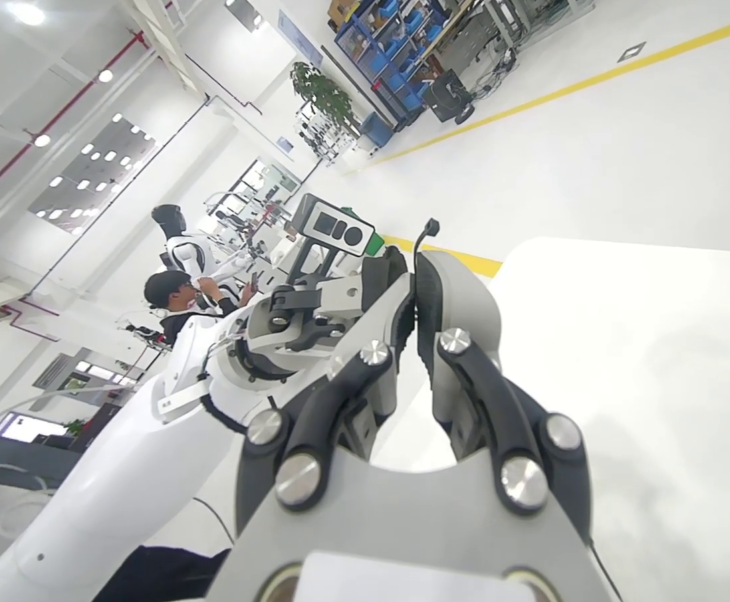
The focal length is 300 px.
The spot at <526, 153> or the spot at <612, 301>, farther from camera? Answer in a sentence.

The spot at <526, 153> is farther.

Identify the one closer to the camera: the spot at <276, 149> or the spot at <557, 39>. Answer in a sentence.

The spot at <557, 39> is nearer.

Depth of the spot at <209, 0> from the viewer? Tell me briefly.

Looks like 5.16 meters.

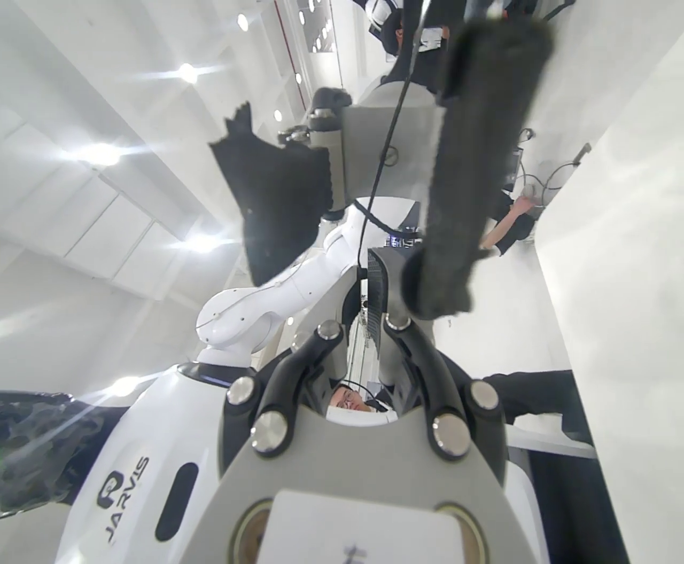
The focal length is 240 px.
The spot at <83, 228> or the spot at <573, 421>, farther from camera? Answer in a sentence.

The spot at <83, 228> is farther.

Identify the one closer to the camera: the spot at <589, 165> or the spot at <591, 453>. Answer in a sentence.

The spot at <589, 165> is nearer.

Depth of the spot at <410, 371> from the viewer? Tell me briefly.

Looks like 0.07 meters.

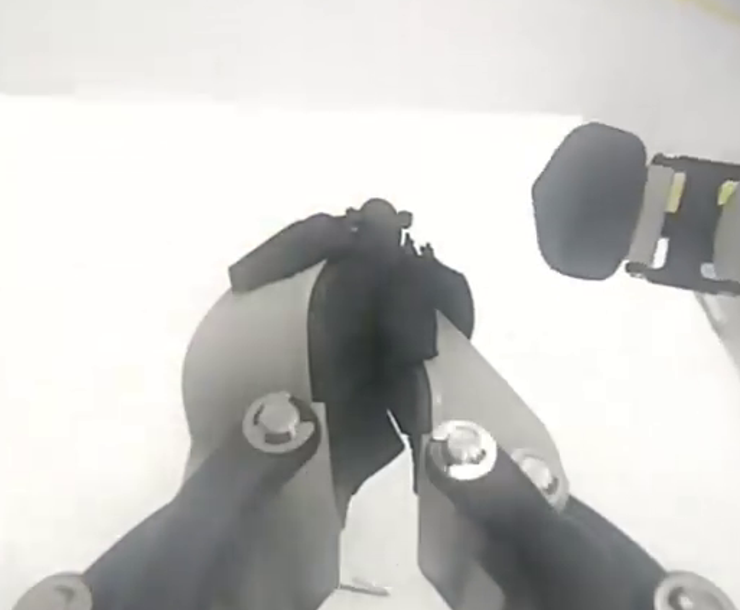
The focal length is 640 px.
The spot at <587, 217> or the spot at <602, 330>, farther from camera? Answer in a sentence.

The spot at <602, 330> is farther.

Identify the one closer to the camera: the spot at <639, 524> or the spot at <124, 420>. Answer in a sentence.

The spot at <124, 420> is nearer.

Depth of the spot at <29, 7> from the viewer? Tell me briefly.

Looks like 1.16 meters.

